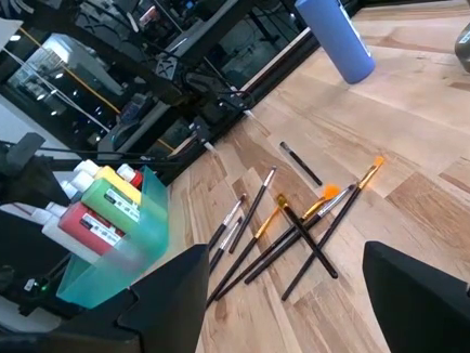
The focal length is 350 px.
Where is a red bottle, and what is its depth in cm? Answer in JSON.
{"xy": [82, 223], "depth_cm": 50.4}
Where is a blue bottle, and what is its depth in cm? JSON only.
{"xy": [321, 15], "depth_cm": 44.7}
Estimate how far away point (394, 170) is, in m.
0.34
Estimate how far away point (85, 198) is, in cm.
51.4
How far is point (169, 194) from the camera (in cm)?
72.0
